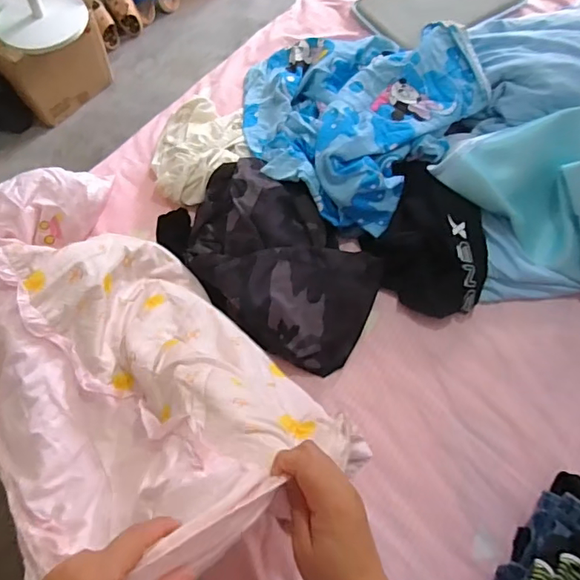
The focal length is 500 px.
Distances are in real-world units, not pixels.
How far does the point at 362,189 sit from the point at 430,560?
56.3 centimetres

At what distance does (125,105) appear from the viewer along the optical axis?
1799 millimetres

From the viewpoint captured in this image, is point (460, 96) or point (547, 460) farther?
point (460, 96)

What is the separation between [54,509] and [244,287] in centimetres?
39.6

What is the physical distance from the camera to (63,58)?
5.227 ft

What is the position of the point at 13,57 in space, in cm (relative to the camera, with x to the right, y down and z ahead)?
(-87.0, -73.1, 145.4)

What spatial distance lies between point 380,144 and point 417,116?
10.9 centimetres

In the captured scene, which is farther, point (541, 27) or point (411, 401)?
point (541, 27)

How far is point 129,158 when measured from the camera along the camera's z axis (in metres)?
1.029

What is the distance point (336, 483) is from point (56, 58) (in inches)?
67.06

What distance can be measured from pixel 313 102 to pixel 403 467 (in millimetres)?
697

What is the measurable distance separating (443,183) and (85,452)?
72.0 cm

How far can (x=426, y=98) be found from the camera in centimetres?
96.3

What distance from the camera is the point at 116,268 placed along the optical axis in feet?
2.600

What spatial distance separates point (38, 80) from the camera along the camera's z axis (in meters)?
1.571

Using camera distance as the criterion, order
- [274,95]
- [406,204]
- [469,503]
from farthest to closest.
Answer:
1. [274,95]
2. [406,204]
3. [469,503]

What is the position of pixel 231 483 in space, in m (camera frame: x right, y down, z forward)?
(-0.046, 0.147, 0.399)

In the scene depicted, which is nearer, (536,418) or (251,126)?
(536,418)

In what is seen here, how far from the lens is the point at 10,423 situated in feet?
2.271

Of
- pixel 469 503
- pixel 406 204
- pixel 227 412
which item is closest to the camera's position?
pixel 227 412

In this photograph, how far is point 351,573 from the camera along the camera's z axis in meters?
0.379

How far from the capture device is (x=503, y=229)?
35.95 inches

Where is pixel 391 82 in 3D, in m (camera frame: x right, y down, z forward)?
(0.200, -0.409, 0.979)
